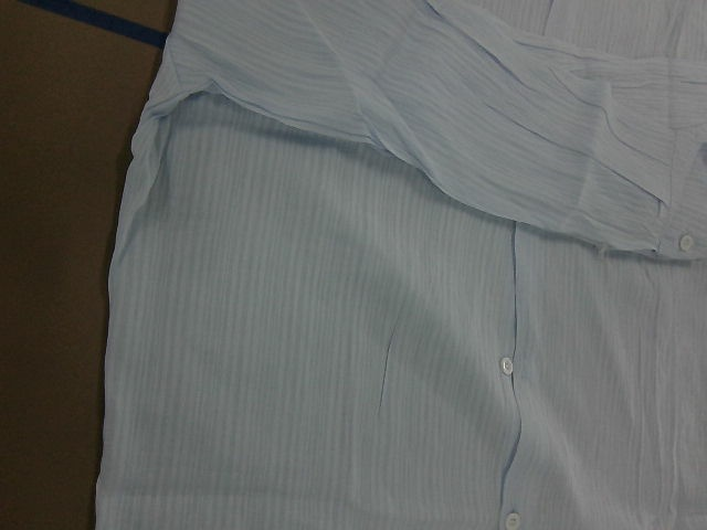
In terms of distance to the camera, which is greater: the surface at x=571, y=403 or the surface at x=59, y=155? -> surface at x=571, y=403
Which of these two is further from the camera: the surface at x=696, y=72, the surface at x=222, y=505? -> surface at x=696, y=72
Which of the surface at x=557, y=437 and the surface at x=304, y=295 is the camera farther from? -> surface at x=557, y=437
For this image, determine the depth of the surface at x=614, y=343. I need it in inches. Leave out the unit. -> 15.5
Measure the straight-line distance from the surface at x=59, y=155 to the surface at x=222, y=505. I need it in inches. Leave out the unit. -> 8.5
